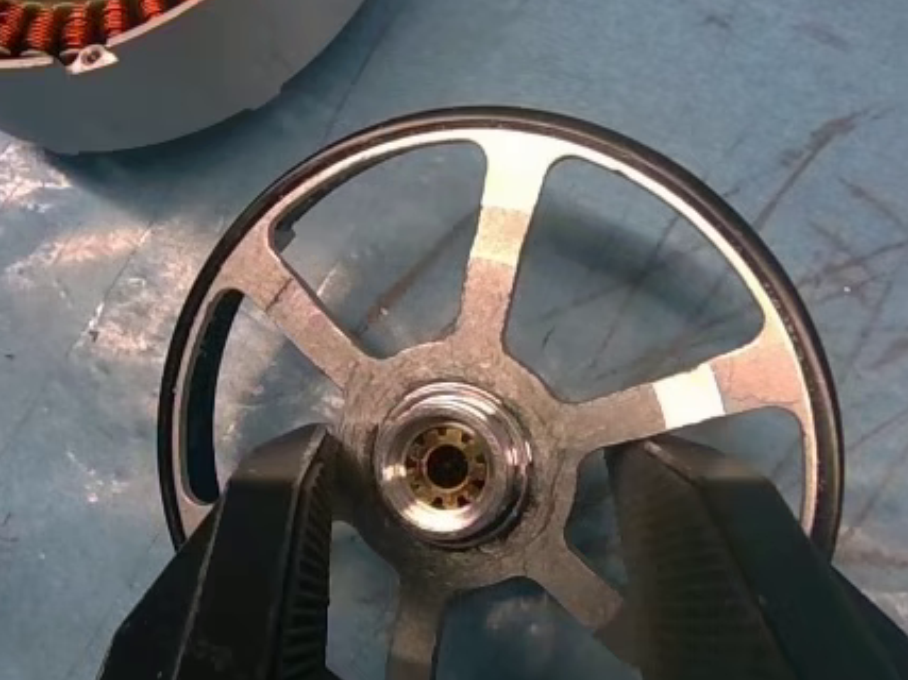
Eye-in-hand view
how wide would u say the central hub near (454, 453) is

About 0.7 inches.

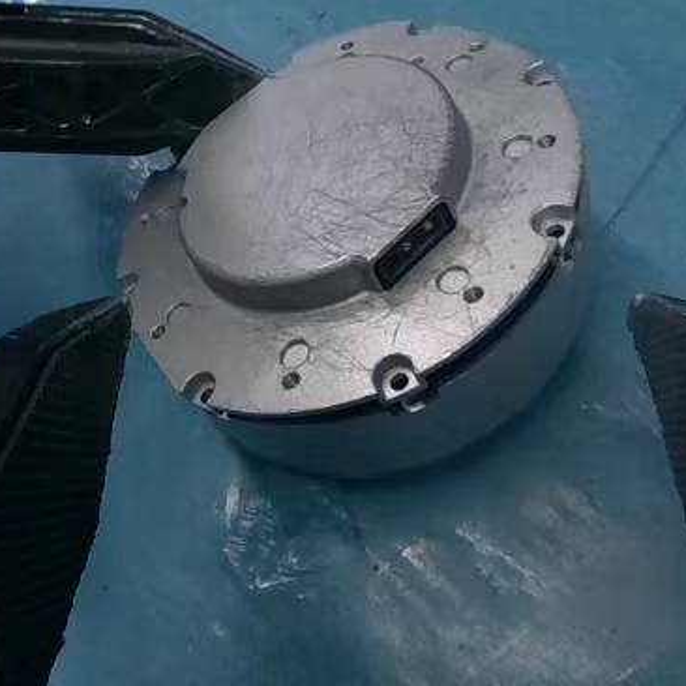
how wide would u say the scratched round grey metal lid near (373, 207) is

About 3.4 inches.

